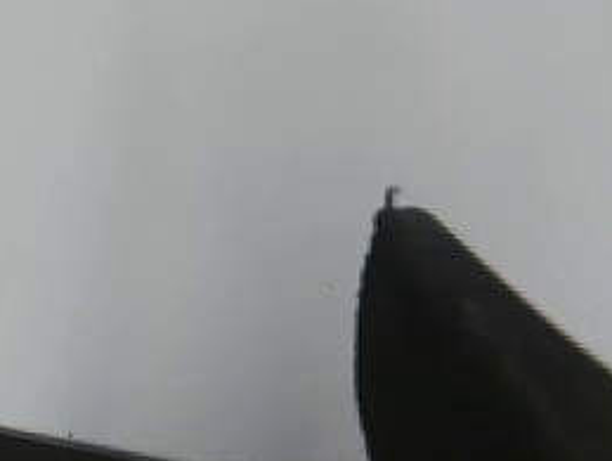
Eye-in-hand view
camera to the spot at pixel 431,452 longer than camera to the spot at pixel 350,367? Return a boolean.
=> false
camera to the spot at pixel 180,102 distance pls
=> approx. 33.6 cm
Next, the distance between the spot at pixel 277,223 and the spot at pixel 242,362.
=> approx. 4.0 cm
